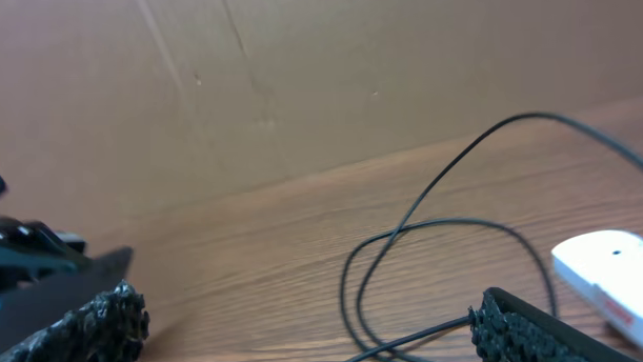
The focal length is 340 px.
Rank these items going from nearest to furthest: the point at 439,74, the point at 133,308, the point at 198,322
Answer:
the point at 133,308, the point at 198,322, the point at 439,74

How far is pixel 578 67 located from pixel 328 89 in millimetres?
389

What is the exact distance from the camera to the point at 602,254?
0.271 m

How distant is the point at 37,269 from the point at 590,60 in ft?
2.391

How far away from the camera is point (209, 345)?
0.346 meters

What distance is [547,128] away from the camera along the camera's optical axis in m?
0.524

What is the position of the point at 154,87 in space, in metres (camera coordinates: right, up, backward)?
(-0.307, 0.171, -0.616)

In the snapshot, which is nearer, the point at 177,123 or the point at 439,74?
the point at 439,74

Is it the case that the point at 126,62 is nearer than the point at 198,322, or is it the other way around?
the point at 198,322

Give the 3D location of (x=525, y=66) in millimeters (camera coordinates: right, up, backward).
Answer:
(320, 179, -535)

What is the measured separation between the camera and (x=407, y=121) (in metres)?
0.593

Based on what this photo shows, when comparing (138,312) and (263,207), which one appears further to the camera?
(263,207)

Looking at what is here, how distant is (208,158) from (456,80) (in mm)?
469

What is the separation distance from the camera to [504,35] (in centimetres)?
52.0

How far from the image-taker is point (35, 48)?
0.607m

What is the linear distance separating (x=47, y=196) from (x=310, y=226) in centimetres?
65.5

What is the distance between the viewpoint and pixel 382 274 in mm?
362

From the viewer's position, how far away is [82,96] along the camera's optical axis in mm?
637

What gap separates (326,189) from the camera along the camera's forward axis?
574 mm

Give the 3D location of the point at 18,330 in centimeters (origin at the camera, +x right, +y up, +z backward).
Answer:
(-19.5, -9.7, -21.5)

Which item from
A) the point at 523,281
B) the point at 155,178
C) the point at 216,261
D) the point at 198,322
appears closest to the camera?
the point at 523,281

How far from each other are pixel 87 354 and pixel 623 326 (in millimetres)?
288

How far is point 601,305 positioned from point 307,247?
0.969ft
